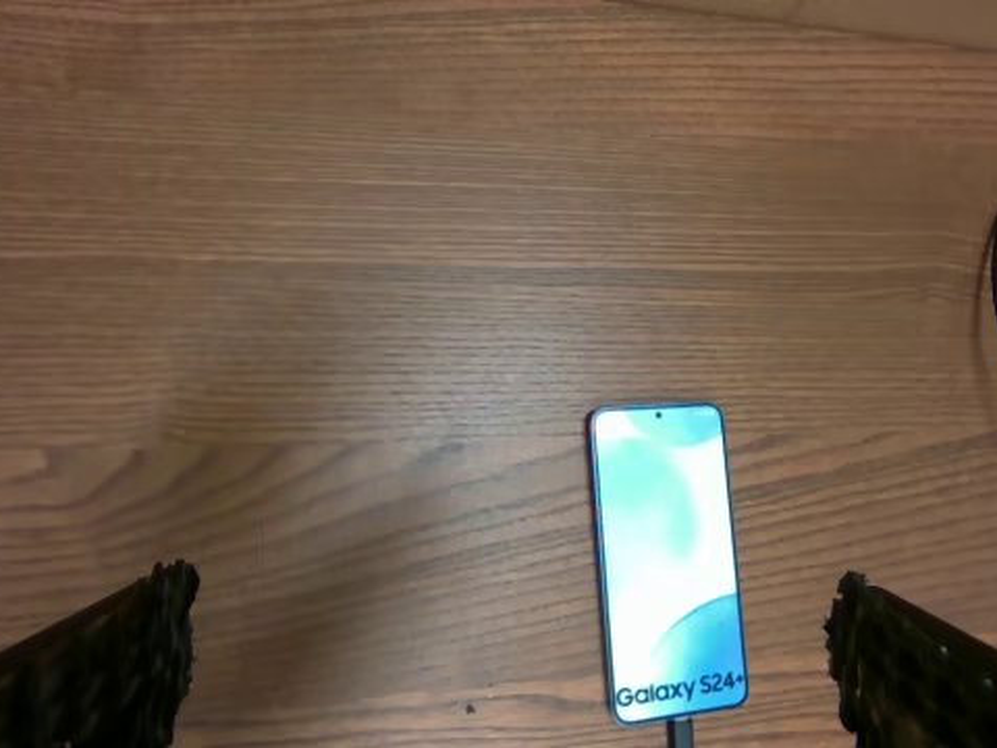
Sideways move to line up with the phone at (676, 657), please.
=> 0.080 m to the right.
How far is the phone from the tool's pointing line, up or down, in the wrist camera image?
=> 0.207 m down.
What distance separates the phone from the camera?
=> 0.342 m.
